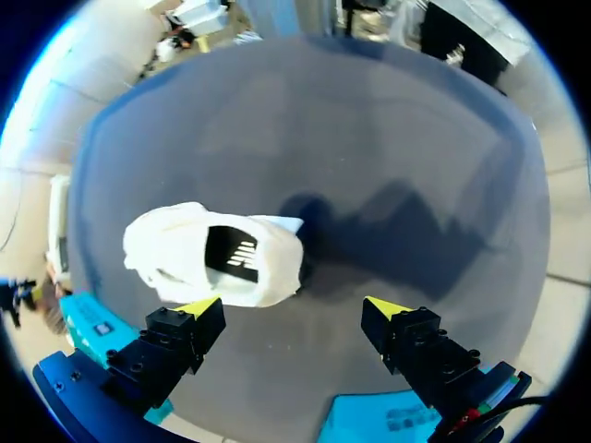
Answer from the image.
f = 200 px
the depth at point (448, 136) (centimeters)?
20.6
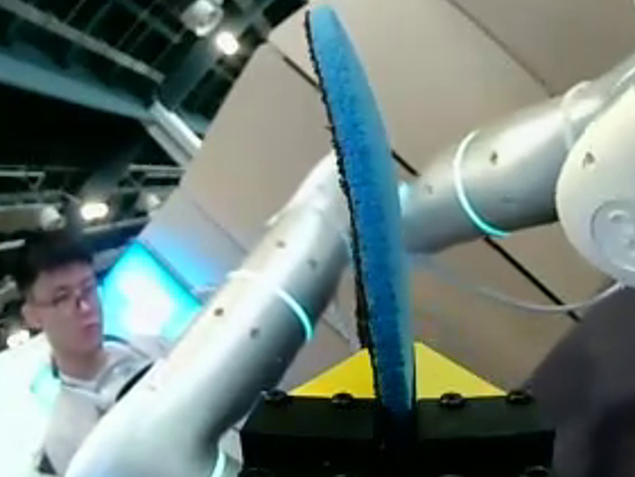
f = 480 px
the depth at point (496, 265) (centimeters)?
161.8
